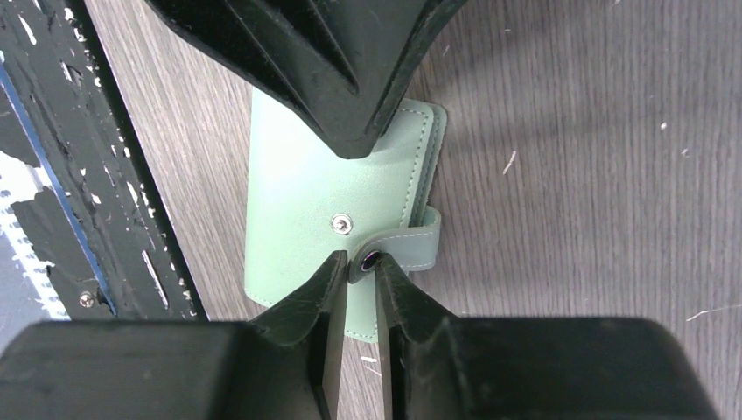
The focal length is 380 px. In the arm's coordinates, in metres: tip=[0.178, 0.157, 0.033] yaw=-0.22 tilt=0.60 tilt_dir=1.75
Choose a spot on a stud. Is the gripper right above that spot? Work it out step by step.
Stud: at (344, 225)
Where the gripper would land: (358, 260)
Error right in the picture ≈ -0.007 m
Error up in the picture ≈ 0.013 m
Picture right, in the arm's axes = (cos(yaw), sin(yaw)) = (cos(-0.22), sin(-0.22)) = (0.976, -0.218)
Picture up, in the arm's axes = (-sin(yaw), cos(yaw)) = (0.218, 0.976)
Move = error right * picture right + error up * picture up = -0.007 * (0.976, -0.218) + 0.013 * (0.218, 0.976) = (-0.004, 0.014) m
New position = tip + move = (0.178, 0.157) + (-0.004, 0.014) = (0.174, 0.171) m
Distance to move = sqrt((-0.004)^2 + 0.014^2) = 0.015 m
Lined up (within 0.02 m)? 0.015 < 0.02, so yes
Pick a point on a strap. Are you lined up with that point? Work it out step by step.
Strap: at (410, 250)
Where the gripper would land: (358, 260)
Error right in the picture ≈ 0.020 m
Error up in the picture ≈ 0.004 m
Picture right, in the arm's axes = (cos(yaw), sin(yaw)) = (cos(-0.22), sin(-0.22)) = (0.976, -0.218)
Picture up, in the arm's axes = (-sin(yaw), cos(yaw)) = (0.218, 0.976)
Move = error right * picture right + error up * picture up = 0.020 * (0.976, -0.218) + 0.004 * (0.218, 0.976) = (0.020, 0.000) m
New position = tip + move = (0.178, 0.157) + (0.020, 0.000) = (0.198, 0.157) m
Distance to move = sqrt(0.020^2 + 0.000^2) = 0.02000 m
Lined up (within 0.02 m)? 0.02000 >= 0.02, so no
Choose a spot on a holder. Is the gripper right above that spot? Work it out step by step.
Holder: at (293, 184)
Where the gripper would land: (358, 260)
Error right in the picture ≈ -0.030 m
Error up in the picture ≈ 0.027 m
Picture right, in the arm's axes = (cos(yaw), sin(yaw)) = (cos(-0.22), sin(-0.22)) = (0.976, -0.218)
Picture up, in the arm's axes = (-sin(yaw), cos(yaw)) = (0.218, 0.976)
Move = error right * picture right + error up * picture up = -0.030 * (0.976, -0.218) + 0.027 * (0.218, 0.976) = (-0.023, 0.033) m
New position = tip + move = (0.178, 0.157) + (-0.023, 0.033) = (0.155, 0.190) m
Distance to move = sqrt((-0.023)^2 + 0.033^2) = 0.040 m
Lined up (within 0.02 m)? 0.040 >= 0.02, so no
